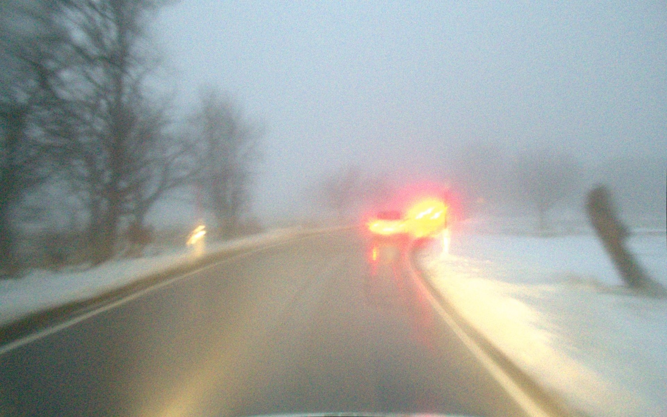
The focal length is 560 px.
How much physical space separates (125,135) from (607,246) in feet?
40.6

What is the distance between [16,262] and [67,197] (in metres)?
2.86

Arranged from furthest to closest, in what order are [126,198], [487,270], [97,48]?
[126,198] > [487,270] > [97,48]

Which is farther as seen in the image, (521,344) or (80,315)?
(80,315)

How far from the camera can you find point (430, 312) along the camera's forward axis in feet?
27.2

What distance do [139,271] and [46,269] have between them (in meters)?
4.75

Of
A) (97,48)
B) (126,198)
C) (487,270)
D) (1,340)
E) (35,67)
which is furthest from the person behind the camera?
(126,198)

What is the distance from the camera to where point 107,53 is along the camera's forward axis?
11.0 m

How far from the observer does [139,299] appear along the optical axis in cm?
898

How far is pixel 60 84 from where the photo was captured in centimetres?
1053

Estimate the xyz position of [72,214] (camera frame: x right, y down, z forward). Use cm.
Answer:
(-835, 30, 1759)

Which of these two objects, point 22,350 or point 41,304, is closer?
point 22,350

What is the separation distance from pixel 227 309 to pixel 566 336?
15.3ft

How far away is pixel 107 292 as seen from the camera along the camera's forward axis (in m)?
9.75

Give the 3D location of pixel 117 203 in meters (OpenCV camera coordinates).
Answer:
(-6.08, -0.05, 15.42)

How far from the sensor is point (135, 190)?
618 inches

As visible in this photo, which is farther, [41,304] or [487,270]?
[487,270]

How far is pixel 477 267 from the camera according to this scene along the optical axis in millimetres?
12939

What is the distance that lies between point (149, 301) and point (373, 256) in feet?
60.8

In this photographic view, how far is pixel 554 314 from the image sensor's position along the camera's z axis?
7.38 m

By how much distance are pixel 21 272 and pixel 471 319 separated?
12.4m

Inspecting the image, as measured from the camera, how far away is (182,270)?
42.3ft

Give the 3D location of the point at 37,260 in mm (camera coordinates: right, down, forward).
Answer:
(-8322, 1443, 15493)
